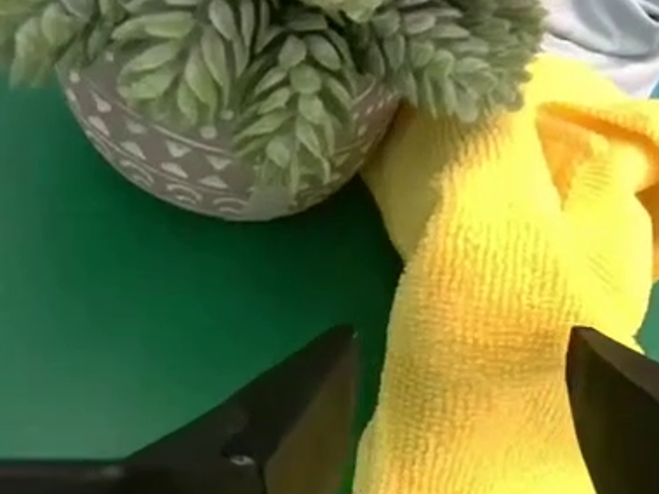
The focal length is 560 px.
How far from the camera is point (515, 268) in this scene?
0.11 metres

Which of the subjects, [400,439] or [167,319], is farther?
[167,319]

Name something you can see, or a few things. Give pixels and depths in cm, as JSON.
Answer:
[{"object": "grey pot", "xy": [207, 150], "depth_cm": 13.3}, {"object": "yellow towel", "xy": [529, 317], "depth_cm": 10.7}, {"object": "potted succulent", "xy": [252, 56], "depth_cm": 9.6}]

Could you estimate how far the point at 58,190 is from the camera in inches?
6.42

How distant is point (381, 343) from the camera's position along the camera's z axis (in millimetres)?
164

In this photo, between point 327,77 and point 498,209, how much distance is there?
0.134 ft

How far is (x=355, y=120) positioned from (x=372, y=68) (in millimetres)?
17

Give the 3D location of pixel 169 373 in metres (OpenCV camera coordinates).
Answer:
(-0.039, 0.031, 0.143)

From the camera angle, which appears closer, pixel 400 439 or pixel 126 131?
pixel 400 439

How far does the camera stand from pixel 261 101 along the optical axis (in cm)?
9.7

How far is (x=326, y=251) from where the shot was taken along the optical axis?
0.578 ft

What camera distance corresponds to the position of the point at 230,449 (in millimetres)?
62

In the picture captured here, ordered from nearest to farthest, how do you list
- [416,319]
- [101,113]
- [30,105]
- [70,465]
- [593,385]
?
[70,465] → [593,385] → [416,319] → [101,113] → [30,105]

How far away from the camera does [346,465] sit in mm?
141

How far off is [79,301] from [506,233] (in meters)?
0.10

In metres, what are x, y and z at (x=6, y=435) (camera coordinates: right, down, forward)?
(-0.068, 0.040, 0.126)

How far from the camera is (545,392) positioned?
0.11 metres

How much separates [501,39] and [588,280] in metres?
0.05
